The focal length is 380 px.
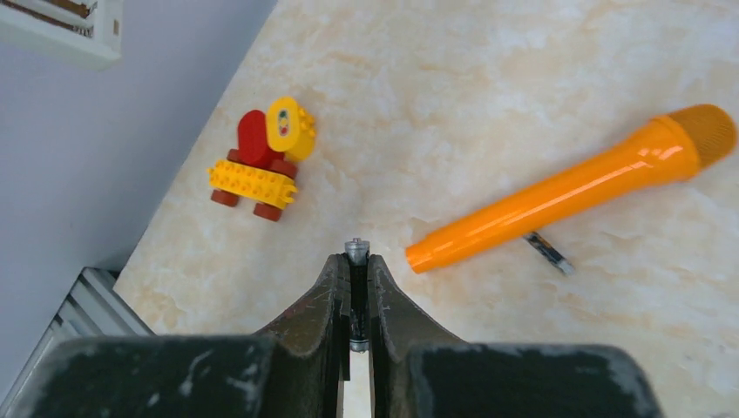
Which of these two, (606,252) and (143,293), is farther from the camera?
(143,293)

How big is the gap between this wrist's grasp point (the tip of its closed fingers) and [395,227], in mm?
200

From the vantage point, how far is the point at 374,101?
1.281 feet

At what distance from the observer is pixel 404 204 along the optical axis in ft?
1.145

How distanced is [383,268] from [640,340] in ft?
0.776

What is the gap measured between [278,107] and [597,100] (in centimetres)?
29.7

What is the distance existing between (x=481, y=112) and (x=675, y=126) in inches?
5.72

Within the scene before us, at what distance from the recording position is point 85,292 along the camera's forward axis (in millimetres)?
484

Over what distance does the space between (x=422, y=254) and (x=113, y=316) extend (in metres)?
0.396

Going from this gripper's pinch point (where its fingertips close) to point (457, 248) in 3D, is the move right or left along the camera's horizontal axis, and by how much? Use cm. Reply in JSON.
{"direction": "right", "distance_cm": 7.3}

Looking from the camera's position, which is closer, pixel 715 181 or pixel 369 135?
pixel 715 181

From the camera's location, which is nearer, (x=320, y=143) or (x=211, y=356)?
(x=211, y=356)

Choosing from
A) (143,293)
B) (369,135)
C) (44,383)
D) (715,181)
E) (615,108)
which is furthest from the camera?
(143,293)

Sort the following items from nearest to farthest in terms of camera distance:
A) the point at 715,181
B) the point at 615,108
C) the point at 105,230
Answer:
the point at 715,181 → the point at 615,108 → the point at 105,230

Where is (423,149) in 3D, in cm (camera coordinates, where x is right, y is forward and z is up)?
(5.1, 35.6, 5.9)

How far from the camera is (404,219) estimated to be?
1.132ft

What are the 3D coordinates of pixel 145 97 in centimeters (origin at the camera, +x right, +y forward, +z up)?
(-27.7, 46.3, 14.2)

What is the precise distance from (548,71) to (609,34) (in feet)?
0.184

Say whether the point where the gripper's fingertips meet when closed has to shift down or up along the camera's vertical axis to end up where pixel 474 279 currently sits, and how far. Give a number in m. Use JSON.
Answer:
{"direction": "down", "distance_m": 0.036}

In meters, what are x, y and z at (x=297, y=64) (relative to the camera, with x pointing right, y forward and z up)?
(-0.085, 0.445, 0.174)

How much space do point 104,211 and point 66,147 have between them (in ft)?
0.314

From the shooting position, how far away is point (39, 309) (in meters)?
0.472

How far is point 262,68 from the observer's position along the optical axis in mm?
465

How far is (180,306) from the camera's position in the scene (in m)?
0.419

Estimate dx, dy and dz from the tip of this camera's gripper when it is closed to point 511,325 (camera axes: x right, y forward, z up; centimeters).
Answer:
(11.3, 14.2, -6.8)

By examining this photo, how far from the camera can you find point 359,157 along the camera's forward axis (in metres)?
0.380

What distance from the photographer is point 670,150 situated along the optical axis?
241 mm
